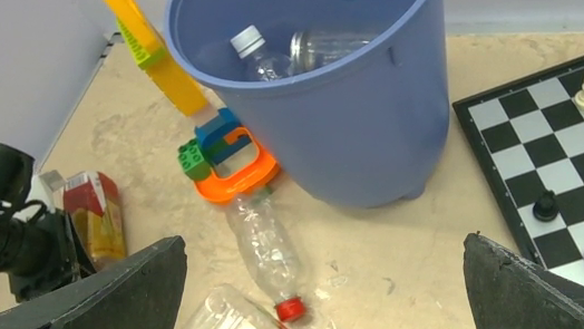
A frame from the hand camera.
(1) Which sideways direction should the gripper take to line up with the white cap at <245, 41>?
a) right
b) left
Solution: b) left
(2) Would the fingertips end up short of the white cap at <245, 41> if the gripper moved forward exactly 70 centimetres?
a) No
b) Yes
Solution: a) No
